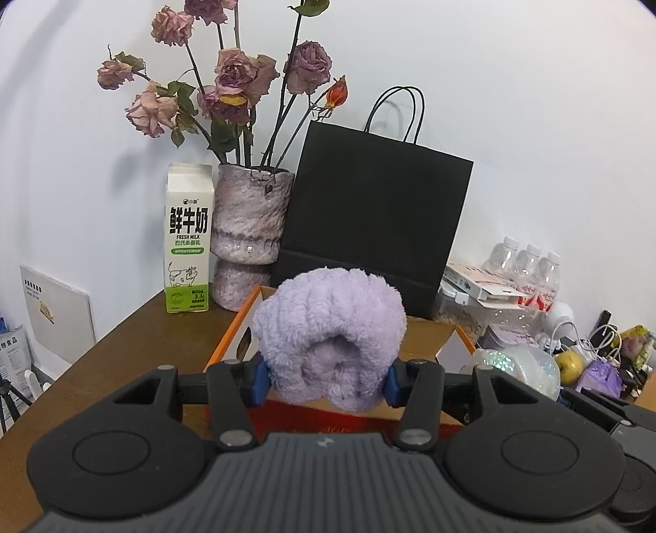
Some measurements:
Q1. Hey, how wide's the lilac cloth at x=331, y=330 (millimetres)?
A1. 61 millimeters

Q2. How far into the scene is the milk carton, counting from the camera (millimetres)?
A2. 398 millimeters

